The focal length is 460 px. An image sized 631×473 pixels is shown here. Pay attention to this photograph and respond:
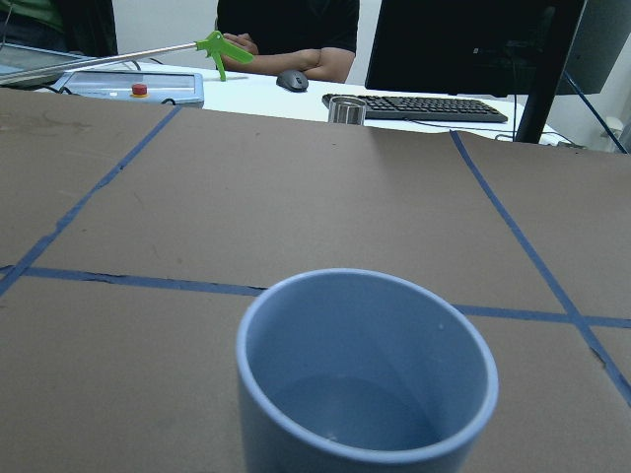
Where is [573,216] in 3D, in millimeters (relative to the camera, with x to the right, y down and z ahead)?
(272, -20, 483)

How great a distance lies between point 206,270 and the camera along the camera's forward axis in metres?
0.337

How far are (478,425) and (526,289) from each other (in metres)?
0.271

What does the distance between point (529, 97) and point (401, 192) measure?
404mm

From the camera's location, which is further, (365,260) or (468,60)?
(468,60)

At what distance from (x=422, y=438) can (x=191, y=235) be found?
0.260 meters

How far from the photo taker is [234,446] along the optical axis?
219 millimetres

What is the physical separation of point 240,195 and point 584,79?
2.531 ft

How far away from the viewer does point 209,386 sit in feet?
0.812

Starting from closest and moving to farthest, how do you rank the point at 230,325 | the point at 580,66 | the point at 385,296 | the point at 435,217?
the point at 385,296 < the point at 230,325 < the point at 435,217 < the point at 580,66

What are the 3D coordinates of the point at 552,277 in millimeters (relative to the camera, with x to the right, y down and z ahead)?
(195, 35, 378)

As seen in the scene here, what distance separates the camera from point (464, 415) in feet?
0.477

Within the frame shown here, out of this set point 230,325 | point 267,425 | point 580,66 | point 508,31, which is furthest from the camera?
point 580,66

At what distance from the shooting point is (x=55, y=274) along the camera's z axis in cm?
31.6

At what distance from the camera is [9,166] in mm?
449

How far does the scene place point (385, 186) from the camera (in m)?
0.498

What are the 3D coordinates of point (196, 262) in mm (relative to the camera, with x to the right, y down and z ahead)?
(-91, 21, 344)

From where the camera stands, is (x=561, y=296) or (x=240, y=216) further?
(x=240, y=216)

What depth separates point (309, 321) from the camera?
17.6cm

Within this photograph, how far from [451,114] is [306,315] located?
1.034 metres

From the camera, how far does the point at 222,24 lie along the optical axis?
1.463 m

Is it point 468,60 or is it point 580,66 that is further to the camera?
point 580,66

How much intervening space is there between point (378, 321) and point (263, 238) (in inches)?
8.60
